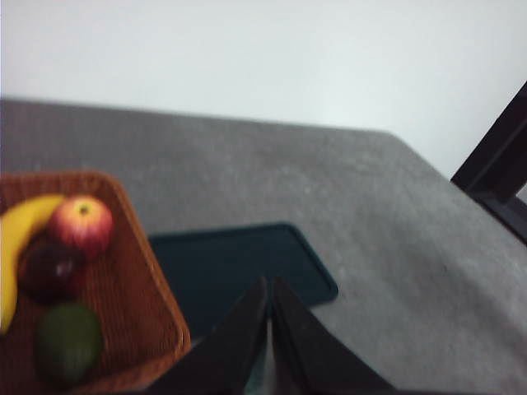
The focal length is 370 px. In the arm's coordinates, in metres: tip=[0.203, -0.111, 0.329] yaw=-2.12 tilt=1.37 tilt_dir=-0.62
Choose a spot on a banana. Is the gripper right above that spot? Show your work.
Banana: at (26, 218)
Going straight down, the gripper lands: below the image
Offset right in the image ≈ -0.207 m
Offset up in the image ≈ 0.250 m
Image right, in the arm's axes = (cos(yaw), sin(yaw)) = (cos(-2.12), sin(-2.12)) = (-0.522, -0.853)
Image up, in the arm's axes = (-sin(yaw), cos(yaw)) = (0.853, -0.522)
Move = offset right × image right + offset up × image up = -0.207 × (-0.522, -0.853) + 0.250 × (0.853, -0.522) = (0.321, 0.046) m
Target = tip + move = (0.203, -0.111) + (0.321, 0.046) = (0.524, -0.065) m
Length of the move = √(0.321² + 0.046²) = 0.324 m
Lined up (within 0.02 m)? 0.324 ≥ 0.02, so no
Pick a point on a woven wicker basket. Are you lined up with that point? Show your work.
Woven wicker basket: at (127, 291)
Going straight down, the gripper lands: below the image
Offset right in the image ≈ -0.082 m
Offset up in the image ≈ 0.210 m
Image right, in the arm's axes = (cos(yaw), sin(yaw)) = (cos(-2.12), sin(-2.12)) = (-0.522, -0.853)
Image up, in the arm's axes = (-sin(yaw), cos(yaw)) = (0.853, -0.522)
Move = offset right × image right + offset up × image up = -0.082 × (-0.522, -0.853) + 0.210 × (0.853, -0.522) = (0.222, -0.040) m
Target = tip + move = (0.203, -0.111) + (0.222, -0.040) = (0.425, -0.151) m
Length of the move = √(0.222² + (-0.040)²) = 0.226 m
Lined up (within 0.02 m)? 0.226 ≥ 0.02, so no
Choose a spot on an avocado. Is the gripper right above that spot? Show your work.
Avocado: at (68, 341)
Going straight down, the gripper lands: below the image
Offset right in the image ≈ -0.107 m
Offset up in the image ≈ 0.120 m
Image right, in the arm's axes = (cos(yaw), sin(yaw)) = (cos(-2.12), sin(-2.12)) = (-0.522, -0.853)
Image up, in the arm's axes = (-sin(yaw), cos(yaw)) = (0.853, -0.522)
Move = offset right × image right + offset up × image up = -0.107 × (-0.522, -0.853) + 0.120 × (0.853, -0.522) = (0.158, 0.029) m
Target = tip + move = (0.203, -0.111) + (0.158, 0.029) = (0.361, -0.082) m
Length of the move = √(0.158² + 0.029²) = 0.161 m
Lined up (within 0.02 m)? 0.161 ≥ 0.02, so no
